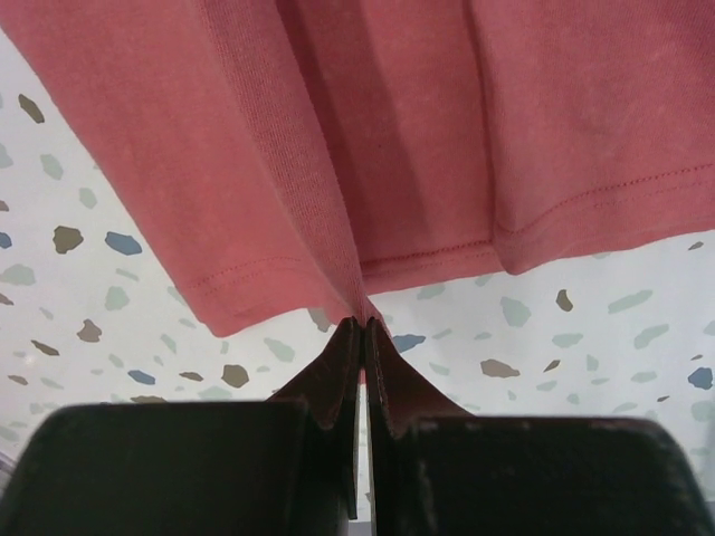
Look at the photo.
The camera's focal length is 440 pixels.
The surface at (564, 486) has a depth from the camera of 3.0 centimeters.
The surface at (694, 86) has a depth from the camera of 13.5 centimeters.
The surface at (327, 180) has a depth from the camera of 13.9 centimeters.
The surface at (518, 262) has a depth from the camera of 17.4 centimeters.
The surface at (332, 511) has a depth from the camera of 6.2 centimeters.
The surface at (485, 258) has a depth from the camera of 18.1 centimeters.
